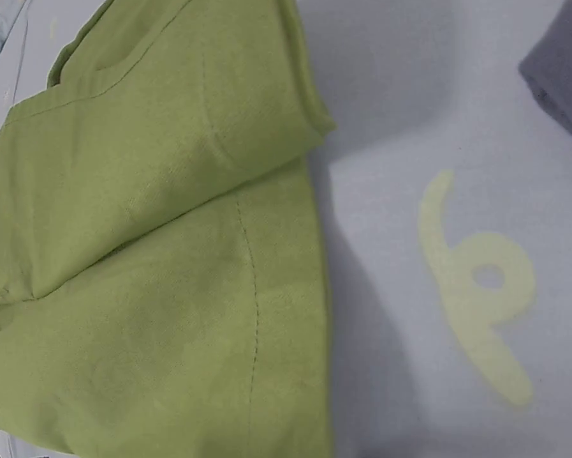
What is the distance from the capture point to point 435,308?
73mm

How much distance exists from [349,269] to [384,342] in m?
0.02

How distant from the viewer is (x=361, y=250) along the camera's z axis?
83 millimetres

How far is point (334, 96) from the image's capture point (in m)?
0.09

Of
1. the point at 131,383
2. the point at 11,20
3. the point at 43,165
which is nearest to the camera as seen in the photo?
the point at 131,383

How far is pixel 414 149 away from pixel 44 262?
17.5 centimetres

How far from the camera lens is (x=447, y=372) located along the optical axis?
0.225 ft

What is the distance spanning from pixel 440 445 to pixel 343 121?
0.08 m

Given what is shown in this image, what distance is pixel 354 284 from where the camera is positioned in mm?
83

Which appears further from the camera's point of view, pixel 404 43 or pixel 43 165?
pixel 43 165

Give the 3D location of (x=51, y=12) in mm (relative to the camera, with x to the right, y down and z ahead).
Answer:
(-254, -279, 308)

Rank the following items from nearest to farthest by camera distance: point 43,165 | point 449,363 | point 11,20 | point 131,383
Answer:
1. point 449,363
2. point 131,383
3. point 43,165
4. point 11,20

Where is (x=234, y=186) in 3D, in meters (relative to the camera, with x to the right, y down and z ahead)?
(-0.015, -0.012, 0.098)

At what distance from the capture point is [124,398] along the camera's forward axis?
0.334 ft

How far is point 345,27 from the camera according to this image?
9.3cm

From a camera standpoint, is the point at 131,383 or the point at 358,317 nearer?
the point at 358,317

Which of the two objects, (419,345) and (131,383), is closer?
(419,345)

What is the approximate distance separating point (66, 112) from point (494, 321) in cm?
18.5

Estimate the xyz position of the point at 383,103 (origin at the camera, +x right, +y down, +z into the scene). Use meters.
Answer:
(0.025, -0.031, 0.084)

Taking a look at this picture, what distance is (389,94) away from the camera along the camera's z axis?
0.277 feet

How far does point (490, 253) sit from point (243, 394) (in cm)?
7.0

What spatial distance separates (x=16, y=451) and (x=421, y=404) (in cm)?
44.4

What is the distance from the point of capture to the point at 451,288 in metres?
0.07
